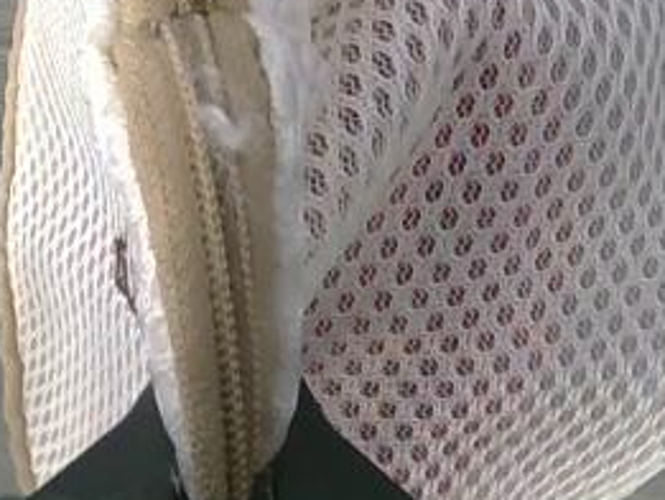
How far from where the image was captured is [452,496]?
0.504ft

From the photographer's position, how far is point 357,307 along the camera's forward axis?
143mm

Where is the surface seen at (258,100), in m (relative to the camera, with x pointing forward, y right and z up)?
(0.090, -0.007, 0.013)

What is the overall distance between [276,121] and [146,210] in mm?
14

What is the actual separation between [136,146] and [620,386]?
103 mm

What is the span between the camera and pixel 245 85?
90 mm

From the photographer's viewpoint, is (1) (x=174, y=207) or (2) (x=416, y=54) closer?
(1) (x=174, y=207)

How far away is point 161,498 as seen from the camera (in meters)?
0.085

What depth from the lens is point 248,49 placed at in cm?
9.1

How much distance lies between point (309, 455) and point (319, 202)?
0.120 ft

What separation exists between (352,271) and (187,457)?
57mm

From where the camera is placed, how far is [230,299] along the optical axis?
0.290 feet

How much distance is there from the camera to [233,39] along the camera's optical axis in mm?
90

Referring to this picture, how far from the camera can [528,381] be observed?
0.154 meters

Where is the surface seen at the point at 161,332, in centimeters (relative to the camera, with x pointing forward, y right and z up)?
(8.8, -1.5, -0.7)

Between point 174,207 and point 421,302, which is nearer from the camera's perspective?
point 174,207

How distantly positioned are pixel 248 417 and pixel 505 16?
0.073 meters

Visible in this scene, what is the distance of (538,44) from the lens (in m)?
0.143

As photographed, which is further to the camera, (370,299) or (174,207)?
(370,299)

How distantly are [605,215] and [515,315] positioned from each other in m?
0.021

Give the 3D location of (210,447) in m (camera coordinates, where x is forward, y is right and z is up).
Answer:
(0.088, -0.011, -0.017)
